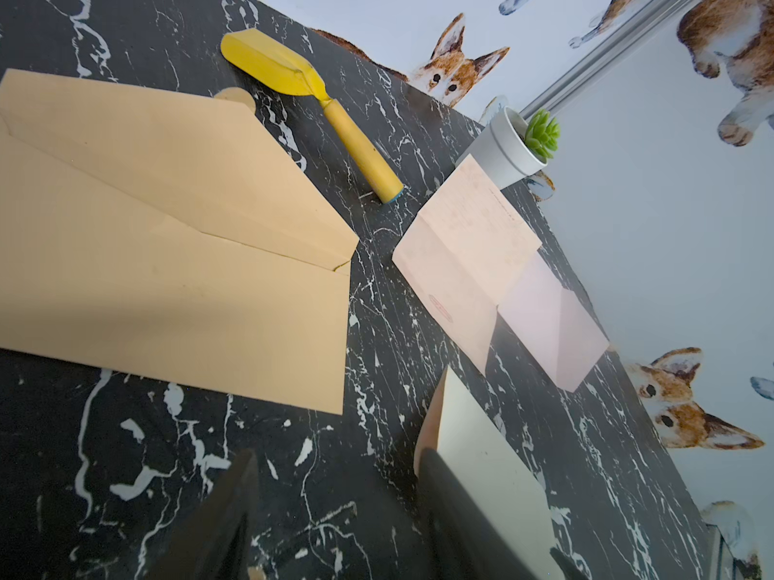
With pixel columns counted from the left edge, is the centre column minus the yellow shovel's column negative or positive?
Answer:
positive
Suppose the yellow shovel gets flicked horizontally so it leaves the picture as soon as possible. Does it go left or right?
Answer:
left
